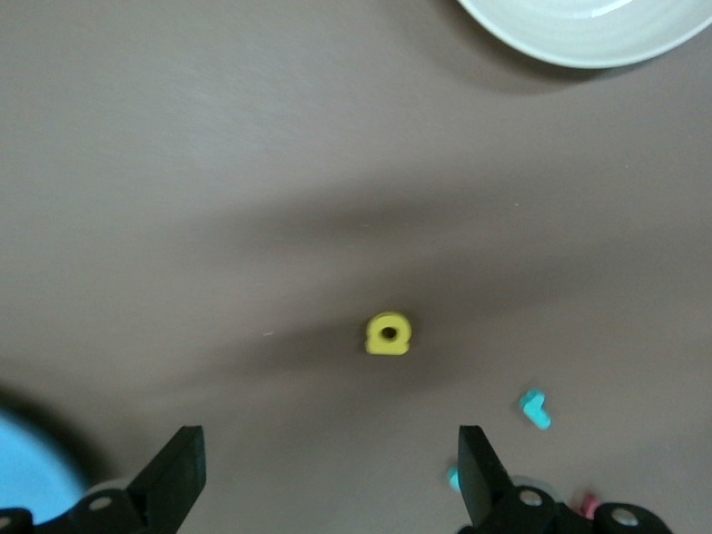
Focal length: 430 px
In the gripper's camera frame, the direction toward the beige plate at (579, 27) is up.
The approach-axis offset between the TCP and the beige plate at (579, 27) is 7.8 centimeters.
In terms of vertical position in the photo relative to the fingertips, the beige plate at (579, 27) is further up.
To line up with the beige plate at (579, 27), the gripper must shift right.
